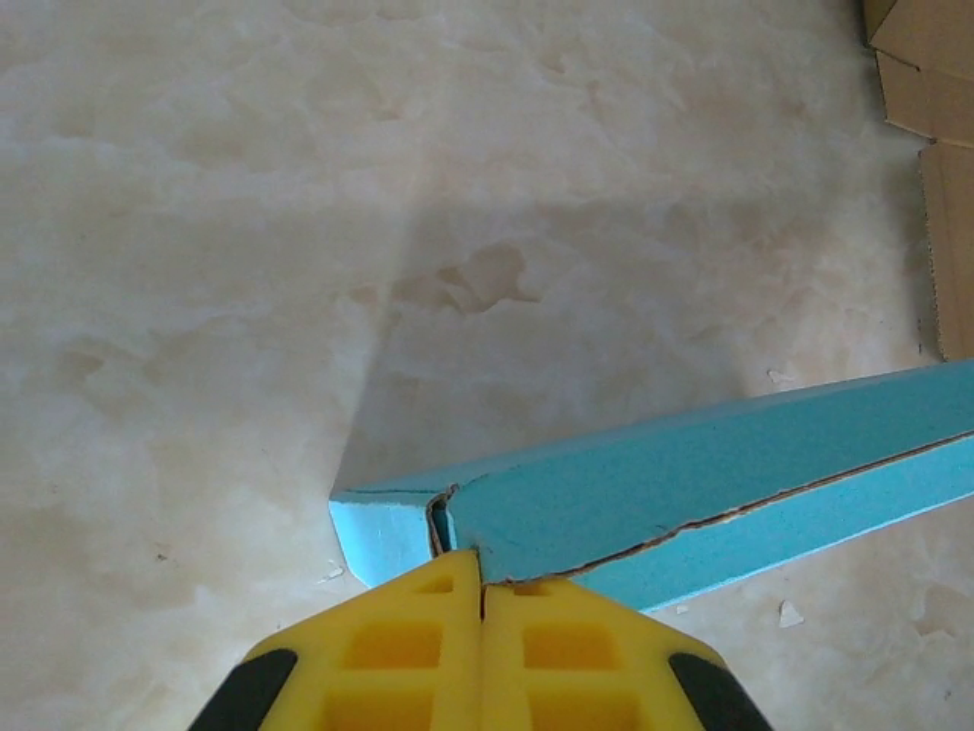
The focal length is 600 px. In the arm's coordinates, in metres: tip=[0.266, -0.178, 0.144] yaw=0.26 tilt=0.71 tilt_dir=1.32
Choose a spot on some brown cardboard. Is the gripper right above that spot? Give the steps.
Brown cardboard: at (945, 163)
Where the gripper would land: (356, 526)
Gap right in the picture ≈ 0.359 m
Gap up in the picture ≈ 0.205 m
Picture right, in the arm's axes = (cos(yaw), sin(yaw)) = (cos(0.26), sin(0.26)) = (0.966, 0.257)
Picture up, in the arm's axes = (-sin(yaw), cos(yaw)) = (-0.257, 0.966)
Move = gap right * picture right + gap up * picture up = 0.359 * (0.966, 0.257) + 0.205 * (-0.257, 0.966) = (0.294, 0.290) m
Target = tip + move = (0.266, -0.178) + (0.294, 0.290) = (0.560, 0.112) m
Length of the move = sqrt(0.294^2 + 0.290^2) = 0.413 m
Lined up (within 0.02 m)? 0.413 >= 0.02, so no
